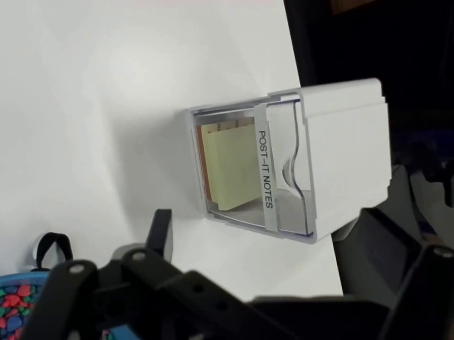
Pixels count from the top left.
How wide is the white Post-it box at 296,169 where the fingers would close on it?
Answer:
About 11.5 centimeters
